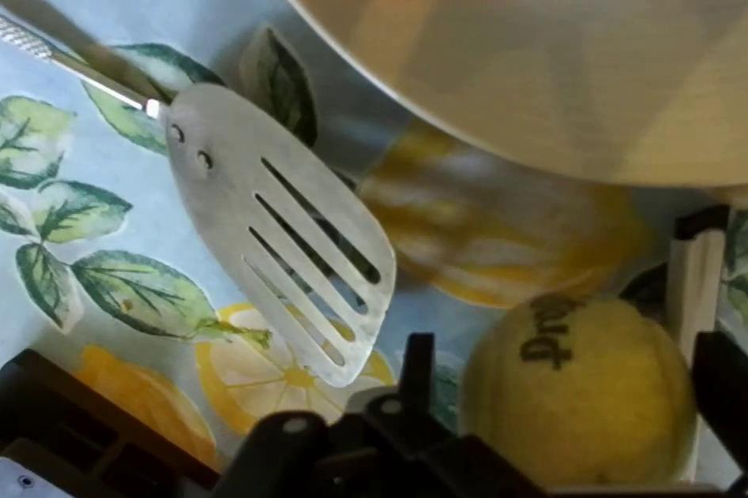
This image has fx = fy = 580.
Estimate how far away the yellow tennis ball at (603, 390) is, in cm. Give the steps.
True size ≈ 6.1 cm
Opposite edges: (460, 390), (692, 390)
Apparent size = 692 − 460 = 232 px
Depth = focal length × true size / apparent size = 580 × 6.1 / 232 = 15.2 cm
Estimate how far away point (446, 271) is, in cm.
19.3
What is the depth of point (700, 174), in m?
0.143
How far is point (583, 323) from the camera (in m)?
0.151
